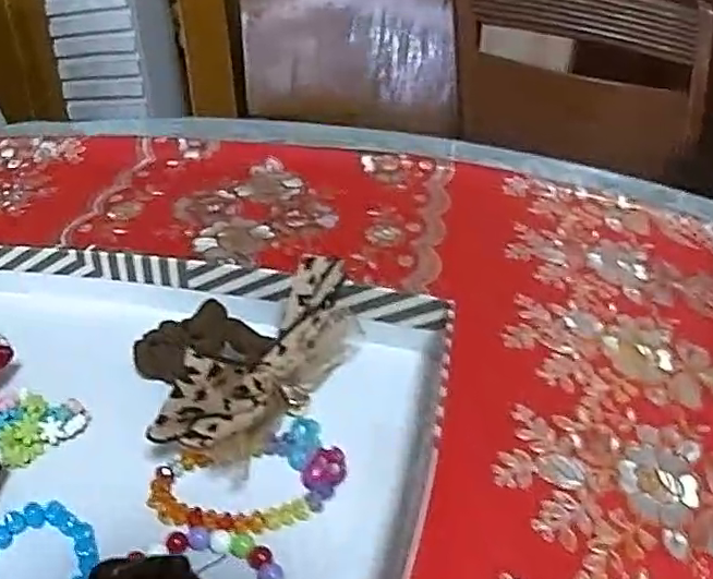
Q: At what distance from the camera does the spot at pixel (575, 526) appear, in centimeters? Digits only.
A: 27.5
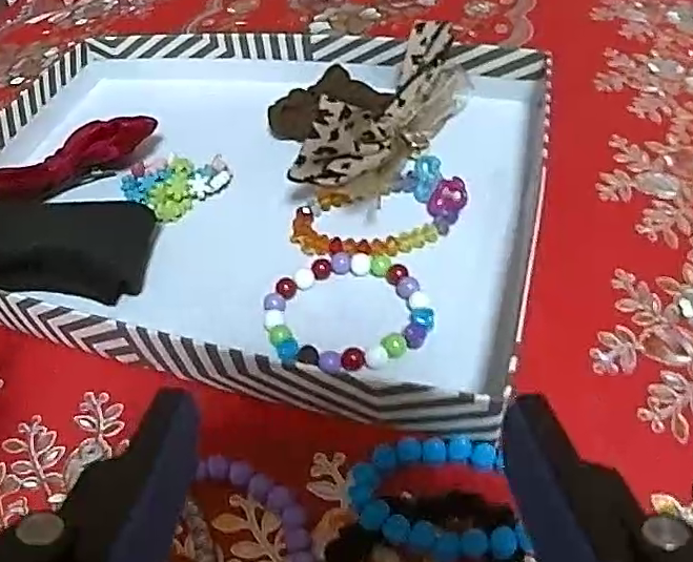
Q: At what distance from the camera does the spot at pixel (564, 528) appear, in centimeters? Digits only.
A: 8.5
